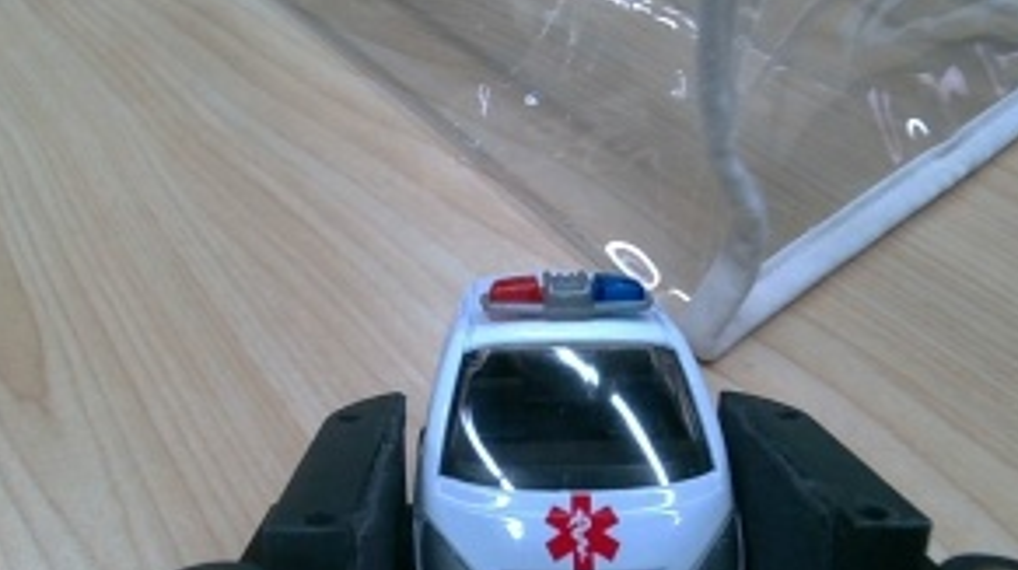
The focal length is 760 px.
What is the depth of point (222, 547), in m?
0.135
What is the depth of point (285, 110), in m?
0.213
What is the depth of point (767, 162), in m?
0.199
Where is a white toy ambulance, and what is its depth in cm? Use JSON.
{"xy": [571, 487], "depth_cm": 8.0}
